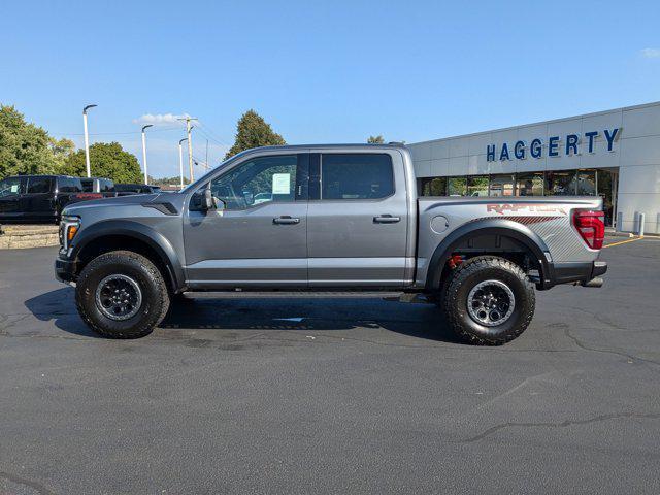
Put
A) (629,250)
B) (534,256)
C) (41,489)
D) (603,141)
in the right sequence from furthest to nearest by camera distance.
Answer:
(603,141) → (629,250) → (534,256) → (41,489)

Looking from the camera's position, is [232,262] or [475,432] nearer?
[475,432]

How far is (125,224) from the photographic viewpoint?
538 cm

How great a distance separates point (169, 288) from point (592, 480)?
14.4ft

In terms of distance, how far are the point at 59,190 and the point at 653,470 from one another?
62.5 ft

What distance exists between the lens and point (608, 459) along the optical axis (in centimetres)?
309

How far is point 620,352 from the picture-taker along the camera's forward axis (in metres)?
5.16

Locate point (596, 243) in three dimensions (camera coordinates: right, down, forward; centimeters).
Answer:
(280, -4, 532)

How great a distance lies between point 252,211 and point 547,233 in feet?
10.2

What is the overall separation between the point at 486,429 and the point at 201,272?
3.32 meters

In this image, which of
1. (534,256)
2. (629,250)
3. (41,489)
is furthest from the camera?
(629,250)

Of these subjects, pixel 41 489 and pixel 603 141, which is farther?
pixel 603 141

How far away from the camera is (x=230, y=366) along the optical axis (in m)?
4.74

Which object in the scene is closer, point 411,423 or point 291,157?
point 411,423

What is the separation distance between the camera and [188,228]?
540cm

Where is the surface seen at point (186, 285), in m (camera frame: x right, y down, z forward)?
(-1.57, 0.41, 5.52)

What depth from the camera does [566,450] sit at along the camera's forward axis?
3.21 m

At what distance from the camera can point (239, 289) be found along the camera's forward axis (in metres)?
5.54

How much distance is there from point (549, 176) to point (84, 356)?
22.2 metres

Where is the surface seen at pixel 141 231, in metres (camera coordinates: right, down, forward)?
(-2.00, -0.17, 5.39)

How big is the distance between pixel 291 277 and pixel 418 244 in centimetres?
141

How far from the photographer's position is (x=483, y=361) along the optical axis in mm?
4906

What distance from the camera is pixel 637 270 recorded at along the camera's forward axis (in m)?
10.5
